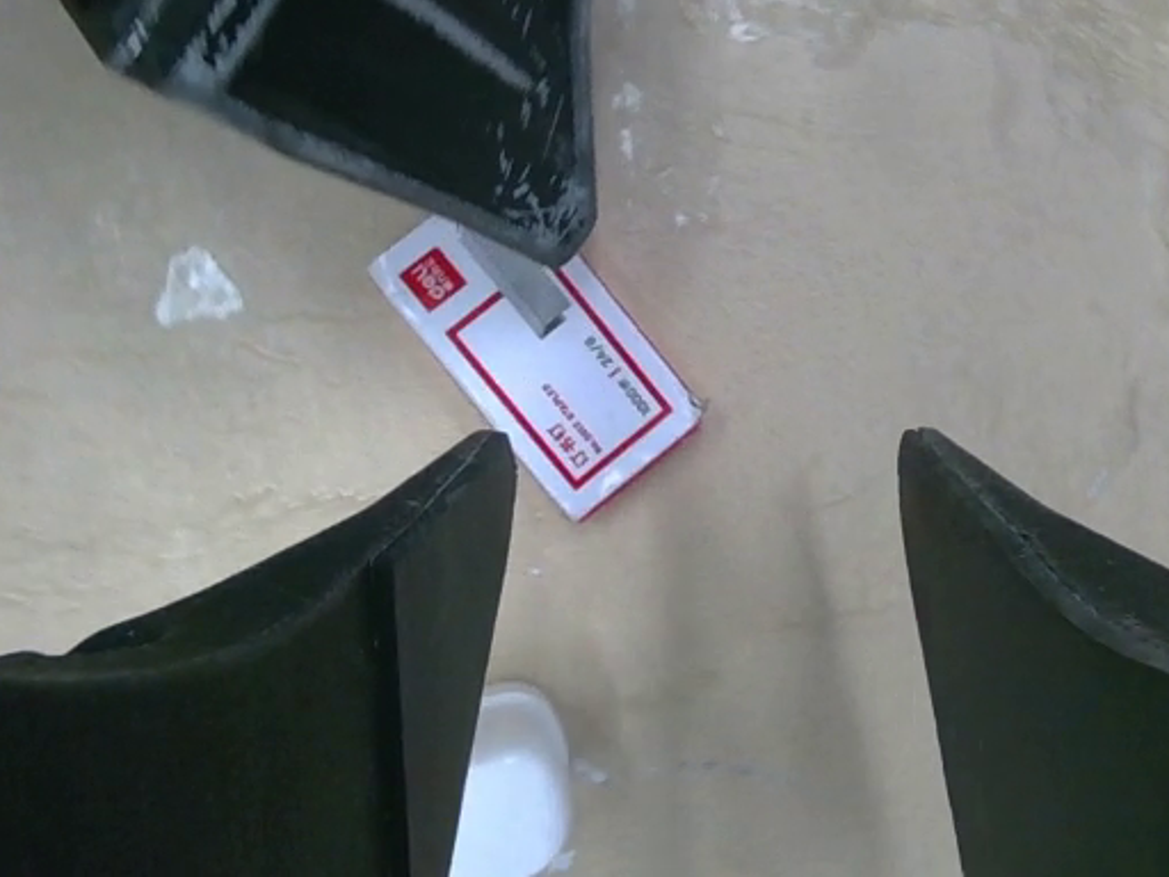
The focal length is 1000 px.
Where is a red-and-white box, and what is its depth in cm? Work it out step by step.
Location: (592, 407)
Endpoints: (471, 397), (603, 291)
Apparent size = sqrt((603 - 471)**2 + (397 - 291)**2) = 169 px
Physical size ~ 3.5 cm
Distance from the camera = focal length * physical size / apparent size = 1000 * 3.5 / 169 = 20.7 cm
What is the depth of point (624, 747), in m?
0.229
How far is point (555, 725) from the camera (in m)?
0.221
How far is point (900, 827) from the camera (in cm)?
24.0
